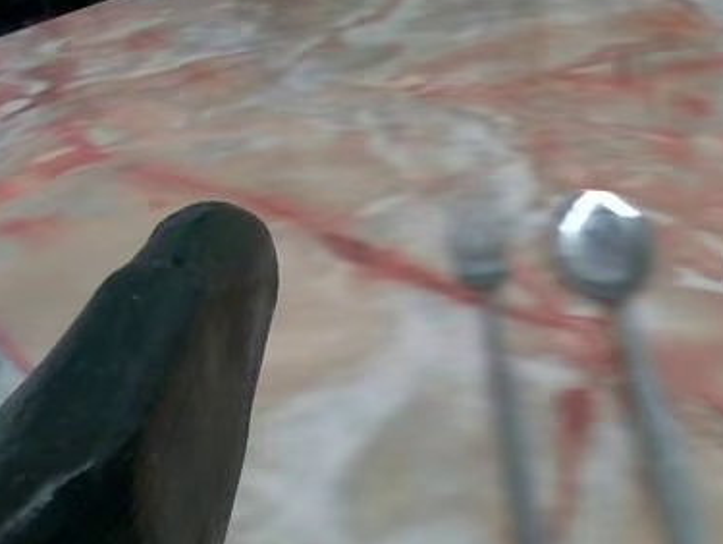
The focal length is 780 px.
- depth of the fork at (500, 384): 28 cm
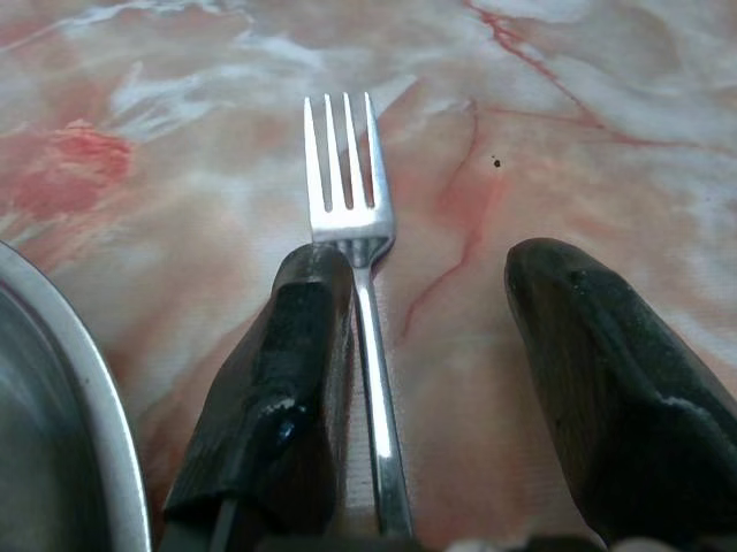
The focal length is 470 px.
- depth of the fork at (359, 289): 12 cm
